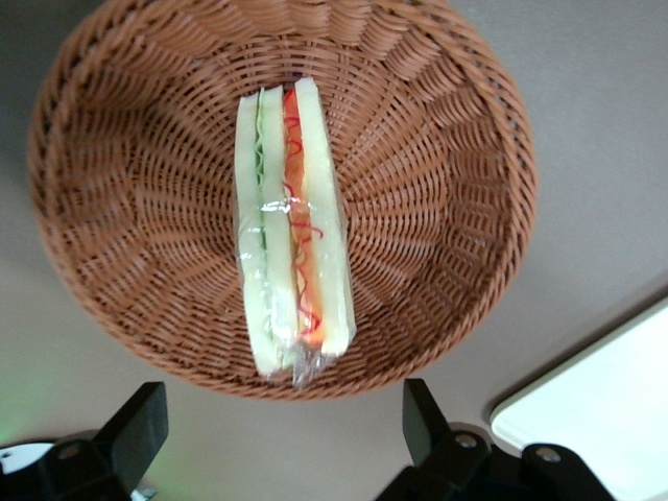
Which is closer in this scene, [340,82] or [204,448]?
[340,82]

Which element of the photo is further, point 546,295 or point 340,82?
point 546,295

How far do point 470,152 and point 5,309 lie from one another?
1.221ft

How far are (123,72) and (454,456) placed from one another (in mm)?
221

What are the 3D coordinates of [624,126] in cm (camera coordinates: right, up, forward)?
(19.7, 8.8, 27.5)

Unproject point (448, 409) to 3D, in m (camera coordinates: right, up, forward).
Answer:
(0.120, -0.166, 0.436)

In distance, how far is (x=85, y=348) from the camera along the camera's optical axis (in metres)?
0.352

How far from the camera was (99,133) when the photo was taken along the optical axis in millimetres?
221

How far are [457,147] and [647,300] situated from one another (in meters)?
0.259

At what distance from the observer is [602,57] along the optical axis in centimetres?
25.0

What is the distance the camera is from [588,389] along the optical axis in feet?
1.399

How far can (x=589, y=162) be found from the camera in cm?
28.8

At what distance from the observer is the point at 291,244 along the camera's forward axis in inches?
7.89

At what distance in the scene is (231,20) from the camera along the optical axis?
0.197m

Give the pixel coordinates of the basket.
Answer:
[438, 188]

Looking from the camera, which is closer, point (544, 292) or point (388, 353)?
point (388, 353)

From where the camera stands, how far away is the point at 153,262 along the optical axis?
0.965 feet

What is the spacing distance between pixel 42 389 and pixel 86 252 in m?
0.217
